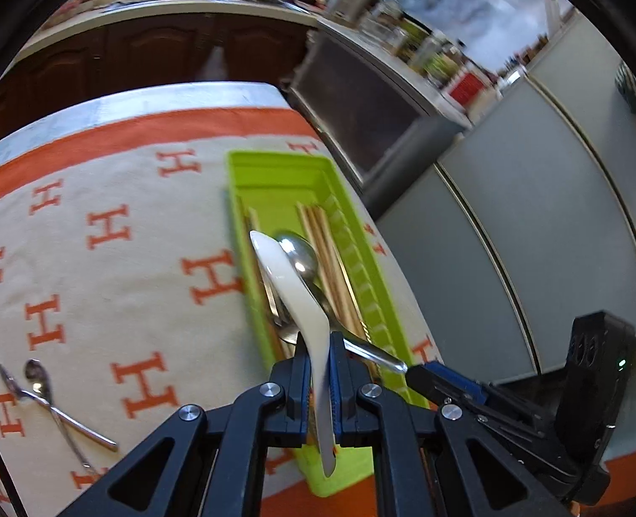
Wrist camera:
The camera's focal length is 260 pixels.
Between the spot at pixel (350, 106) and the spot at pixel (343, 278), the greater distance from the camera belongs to the spot at pixel (350, 106).
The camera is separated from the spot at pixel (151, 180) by 22.5 centimetres.
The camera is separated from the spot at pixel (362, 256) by 24.3 centimetres.
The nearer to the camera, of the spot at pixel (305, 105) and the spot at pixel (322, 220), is the spot at pixel (322, 220).
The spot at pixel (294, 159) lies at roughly 26.2 centimetres from the camera.
